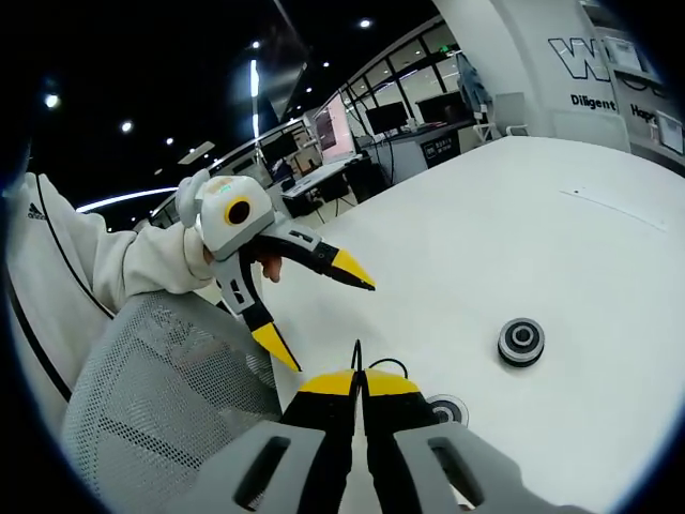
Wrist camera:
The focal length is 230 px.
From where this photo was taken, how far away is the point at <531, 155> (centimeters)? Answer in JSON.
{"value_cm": 47.0}

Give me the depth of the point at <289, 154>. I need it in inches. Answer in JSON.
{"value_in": 129.4}

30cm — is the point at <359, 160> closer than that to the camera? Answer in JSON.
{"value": false}

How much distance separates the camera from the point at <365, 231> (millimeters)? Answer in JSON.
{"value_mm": 460}

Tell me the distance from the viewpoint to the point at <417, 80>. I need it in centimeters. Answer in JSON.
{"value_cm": 278.7}

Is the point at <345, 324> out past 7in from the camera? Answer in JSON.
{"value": true}

